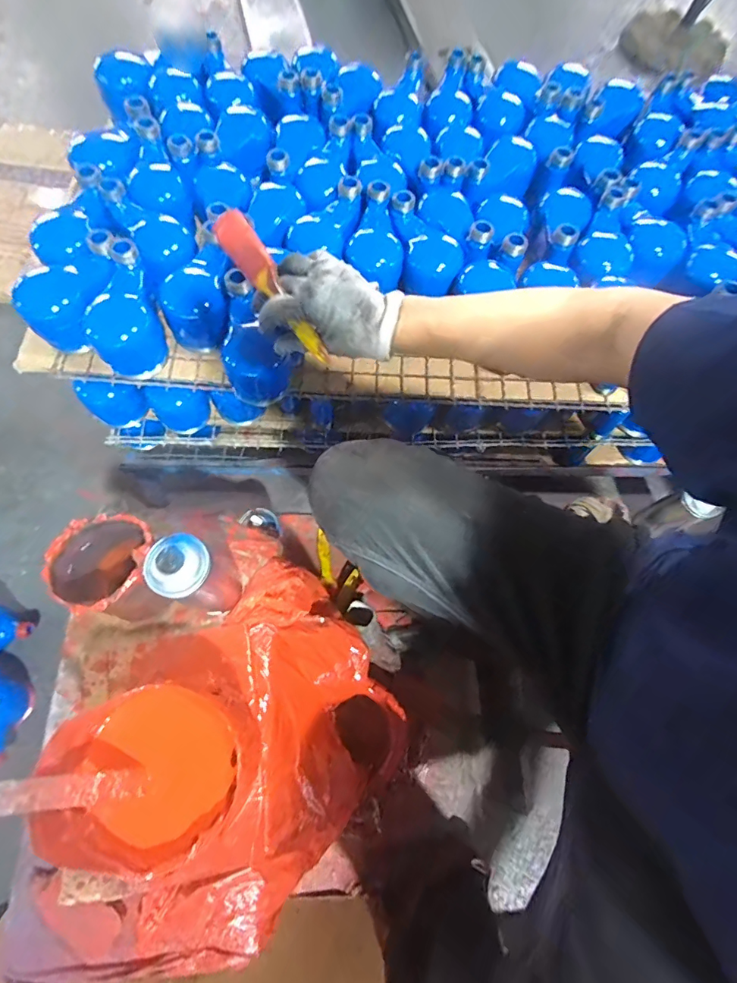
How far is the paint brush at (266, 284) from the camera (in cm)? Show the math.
Edge pixels: (223, 212), (326, 364)
True size parallel to the image plane ≈ 19.3 cm
Size in the image = sqrt((326 - 223)^2 + (364 - 212)^2) = 184 px
Focal length ≈ 450 px
Distance from the camera = focal length * true size / size in the image = 450 * 19.3 / 184 = 47.2 cm
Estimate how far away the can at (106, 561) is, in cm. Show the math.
Edge pixels: (56, 601), (171, 601)
True size parallel to the image plane ≈ 13.6 cm
Size in the image = 171 - 56 = 115 px
Distance from the camera = focal length * true size / size in the image = 450 * 13.6 / 115 = 53.2 cm
